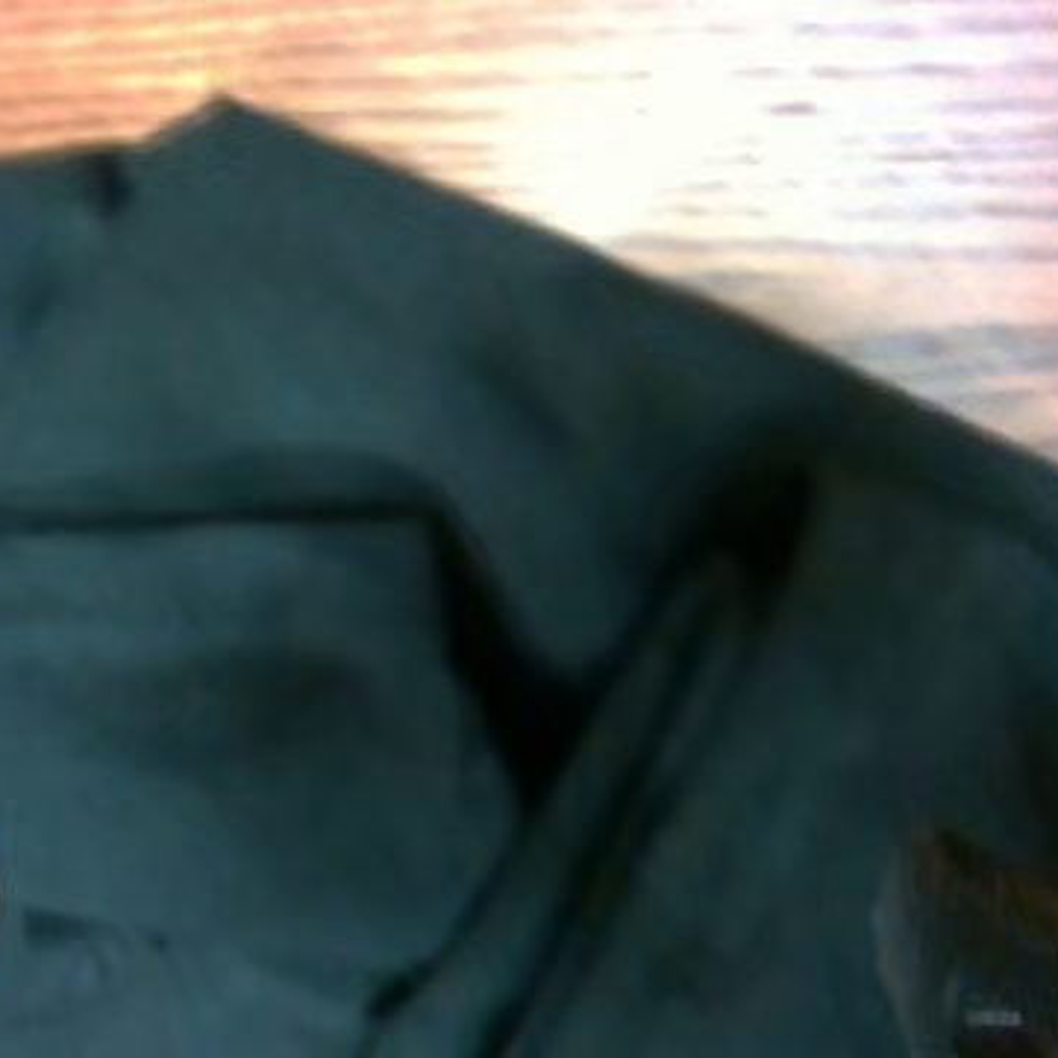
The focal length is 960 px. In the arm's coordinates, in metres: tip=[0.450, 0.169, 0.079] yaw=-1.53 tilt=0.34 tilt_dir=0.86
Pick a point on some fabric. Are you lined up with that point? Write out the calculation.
Fabric: pixel (227, 530)
Spot straight below the gripper: (526, 677)
Error right in the image: about -0.044 m
Error up in the image: about 0.024 m
Image right, in the arm's axes = (cos(yaw), sin(yaw)) = (cos(-1.53), sin(-1.53)) = (0.041, -0.999)
Image up, in the arm's axes = (-sin(yaw), cos(yaw)) = (0.999, 0.041)
Move = error right * image right + error up * image up = -0.044 * (0.041, -0.999) + 0.024 * (0.999, 0.041) = (0.022, 0.045) m
Target = tip + move = (0.450, 0.169) + (0.022, 0.045) = (0.472, 0.214) m
Length of the move = sqrt(0.022^2 + 0.045^2) = 0.050 m
Lined up (within 0.02 m)? 0.050 >= 0.02, so no
